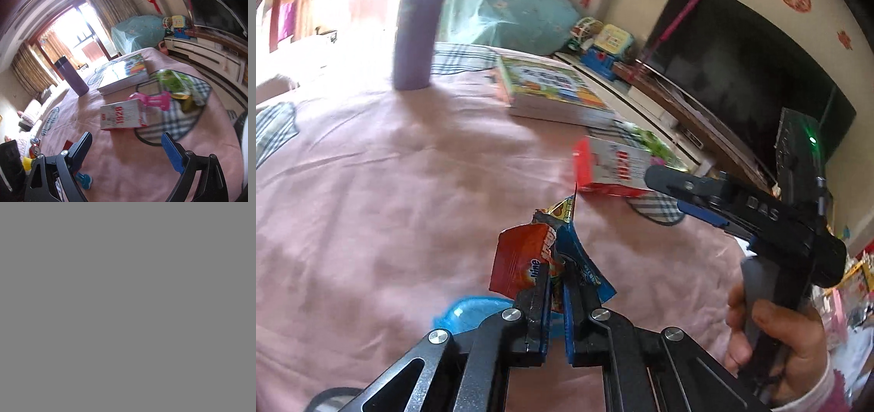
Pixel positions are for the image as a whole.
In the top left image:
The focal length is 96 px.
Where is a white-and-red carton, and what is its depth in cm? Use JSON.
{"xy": [122, 115], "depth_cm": 16.6}
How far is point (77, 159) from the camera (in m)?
0.070
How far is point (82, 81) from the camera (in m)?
0.376
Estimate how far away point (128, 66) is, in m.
0.306
